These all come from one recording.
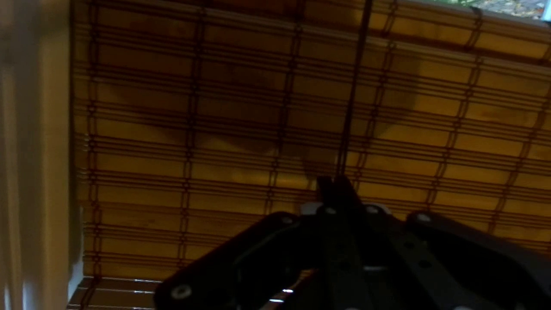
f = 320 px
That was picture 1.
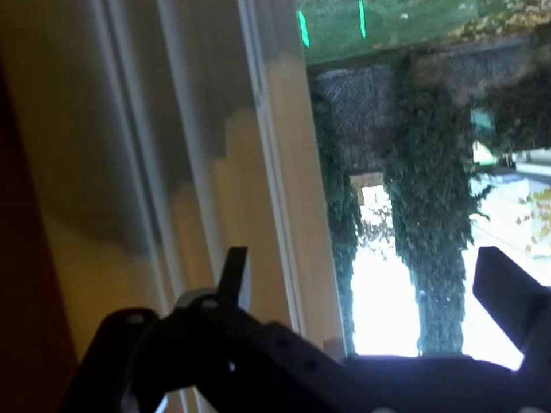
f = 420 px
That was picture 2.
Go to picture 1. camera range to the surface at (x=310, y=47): 16.3 cm
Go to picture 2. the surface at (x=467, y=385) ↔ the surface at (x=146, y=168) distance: 14.1 cm
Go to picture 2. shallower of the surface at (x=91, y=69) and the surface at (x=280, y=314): The surface at (x=91, y=69)
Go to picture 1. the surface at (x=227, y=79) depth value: 16.5 cm
